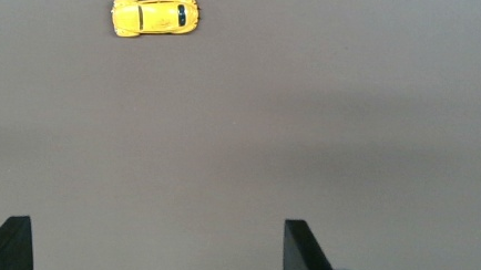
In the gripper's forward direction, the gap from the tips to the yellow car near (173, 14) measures 37 centimetres.
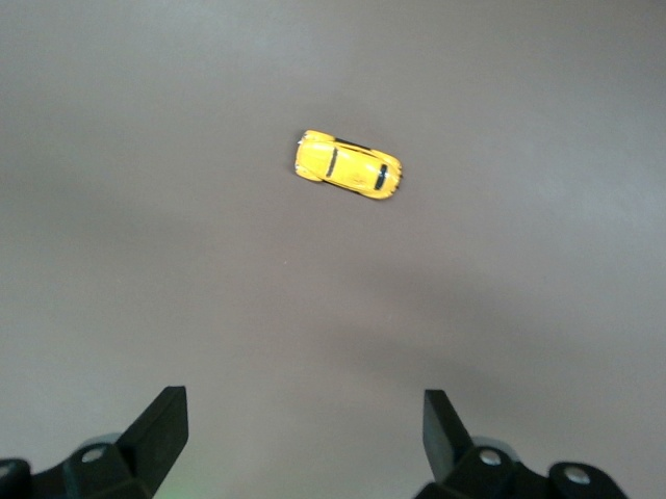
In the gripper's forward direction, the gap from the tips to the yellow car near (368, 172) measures 23 centimetres.
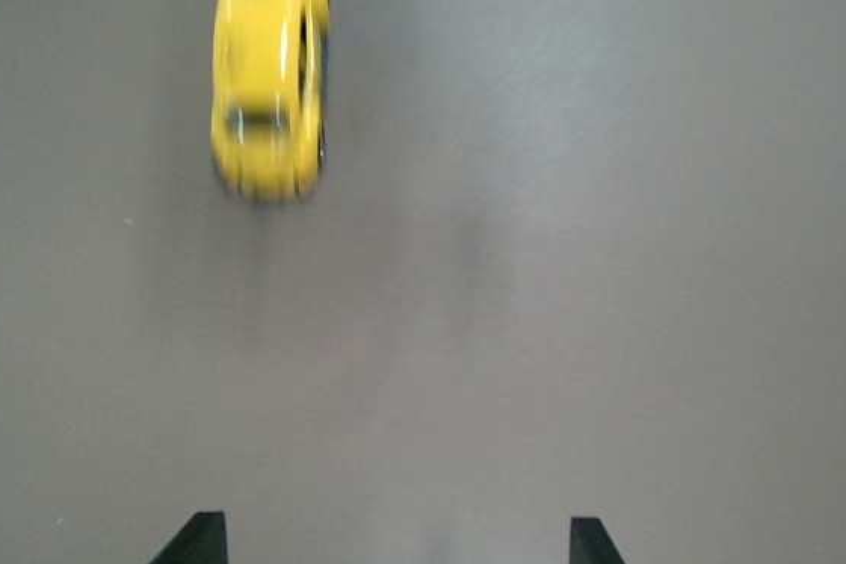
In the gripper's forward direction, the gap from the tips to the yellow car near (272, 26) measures 6 centimetres.
